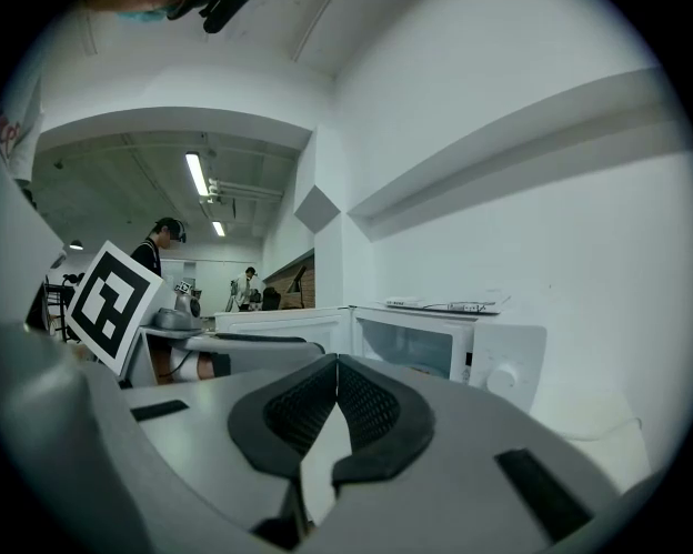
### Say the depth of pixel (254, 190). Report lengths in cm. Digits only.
267.5

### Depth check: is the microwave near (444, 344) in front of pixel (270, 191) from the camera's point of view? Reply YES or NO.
YES

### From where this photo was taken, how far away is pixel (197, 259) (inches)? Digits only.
168.0

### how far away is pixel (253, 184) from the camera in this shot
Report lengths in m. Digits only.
2.973

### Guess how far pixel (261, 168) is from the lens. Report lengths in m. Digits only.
2.500

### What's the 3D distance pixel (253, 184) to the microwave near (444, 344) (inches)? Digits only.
156.9

